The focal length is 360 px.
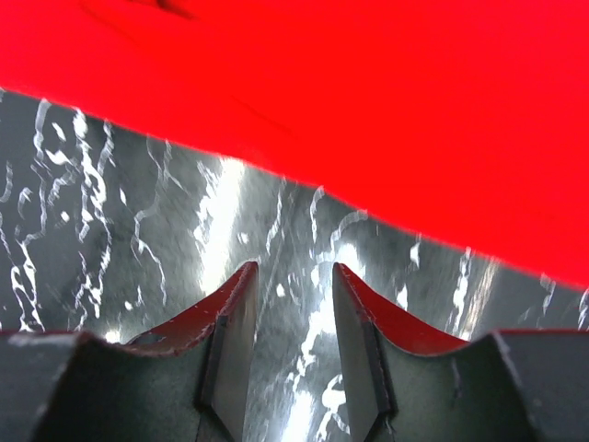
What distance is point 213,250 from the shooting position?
27.8 cm

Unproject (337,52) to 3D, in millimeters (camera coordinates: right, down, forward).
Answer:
(24, -107, 224)

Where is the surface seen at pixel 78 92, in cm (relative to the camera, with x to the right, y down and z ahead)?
(-15.7, -9.5, 25.5)

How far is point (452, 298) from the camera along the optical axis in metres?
0.25

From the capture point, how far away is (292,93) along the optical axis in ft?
0.77

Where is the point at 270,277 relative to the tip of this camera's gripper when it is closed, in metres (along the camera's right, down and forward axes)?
(-0.020, 0.021, 0.125)

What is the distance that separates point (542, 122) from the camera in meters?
0.21

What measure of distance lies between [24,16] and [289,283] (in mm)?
261

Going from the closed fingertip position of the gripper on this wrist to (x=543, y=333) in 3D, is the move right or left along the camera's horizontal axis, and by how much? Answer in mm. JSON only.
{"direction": "right", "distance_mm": 25}

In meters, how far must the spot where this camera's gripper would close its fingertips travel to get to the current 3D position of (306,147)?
0.12

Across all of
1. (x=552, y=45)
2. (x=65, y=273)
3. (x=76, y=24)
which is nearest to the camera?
(x=552, y=45)

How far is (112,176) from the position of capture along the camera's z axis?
27.7cm

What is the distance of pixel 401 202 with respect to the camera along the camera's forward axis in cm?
24.0

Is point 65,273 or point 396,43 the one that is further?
point 65,273

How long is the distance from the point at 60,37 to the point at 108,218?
0.13 metres

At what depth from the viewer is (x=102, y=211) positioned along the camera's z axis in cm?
28.7

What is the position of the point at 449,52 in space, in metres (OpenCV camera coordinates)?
(0.091, -0.103, 0.214)

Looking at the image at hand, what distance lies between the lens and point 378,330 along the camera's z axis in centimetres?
8.0

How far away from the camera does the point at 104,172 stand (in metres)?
0.28

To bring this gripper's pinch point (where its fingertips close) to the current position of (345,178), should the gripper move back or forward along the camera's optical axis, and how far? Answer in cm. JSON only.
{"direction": "forward", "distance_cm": 9.3}

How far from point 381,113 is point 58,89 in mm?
229

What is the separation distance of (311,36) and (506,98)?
0.12 m

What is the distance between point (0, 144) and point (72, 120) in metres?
0.07

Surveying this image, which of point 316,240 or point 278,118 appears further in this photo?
point 316,240

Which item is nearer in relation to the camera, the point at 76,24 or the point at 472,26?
the point at 472,26

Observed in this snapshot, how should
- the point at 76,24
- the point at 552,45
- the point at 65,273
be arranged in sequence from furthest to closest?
the point at 65,273 > the point at 76,24 > the point at 552,45

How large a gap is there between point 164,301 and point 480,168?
0.845ft
